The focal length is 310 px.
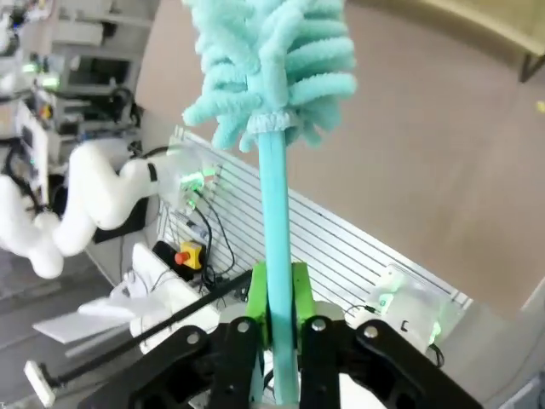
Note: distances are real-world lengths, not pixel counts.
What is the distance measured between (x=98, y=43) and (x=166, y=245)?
2.456 metres

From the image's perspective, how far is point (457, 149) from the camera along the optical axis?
0.459 m

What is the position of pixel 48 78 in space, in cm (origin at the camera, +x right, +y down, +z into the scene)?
(-146.8, -86.3, 149.3)

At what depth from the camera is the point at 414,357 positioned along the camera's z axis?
0.085 meters

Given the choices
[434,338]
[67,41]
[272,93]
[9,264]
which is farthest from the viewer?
[9,264]

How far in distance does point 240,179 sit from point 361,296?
478 millimetres

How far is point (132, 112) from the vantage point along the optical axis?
217.2cm

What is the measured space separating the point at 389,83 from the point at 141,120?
2.167 m

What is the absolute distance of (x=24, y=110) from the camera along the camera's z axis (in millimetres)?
1971

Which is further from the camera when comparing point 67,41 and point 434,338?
point 67,41

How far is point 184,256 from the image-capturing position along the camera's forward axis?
1.008 metres

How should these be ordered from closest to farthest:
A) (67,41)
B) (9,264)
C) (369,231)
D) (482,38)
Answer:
(482,38)
(369,231)
(67,41)
(9,264)

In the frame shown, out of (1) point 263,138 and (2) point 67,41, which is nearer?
(1) point 263,138

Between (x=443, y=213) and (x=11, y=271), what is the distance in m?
3.958

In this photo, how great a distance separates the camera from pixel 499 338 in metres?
1.168

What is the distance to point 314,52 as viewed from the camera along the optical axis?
0.098 meters

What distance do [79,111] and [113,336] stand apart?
2143 mm

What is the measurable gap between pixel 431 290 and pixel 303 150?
45.3 cm

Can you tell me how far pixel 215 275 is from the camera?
3.399ft

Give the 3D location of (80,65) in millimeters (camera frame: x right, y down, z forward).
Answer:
(-1642, -1245, 2057)

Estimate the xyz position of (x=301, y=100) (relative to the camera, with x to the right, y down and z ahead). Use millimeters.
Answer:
(10, -38, 102)

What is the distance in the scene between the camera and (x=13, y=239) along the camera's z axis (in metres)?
0.651
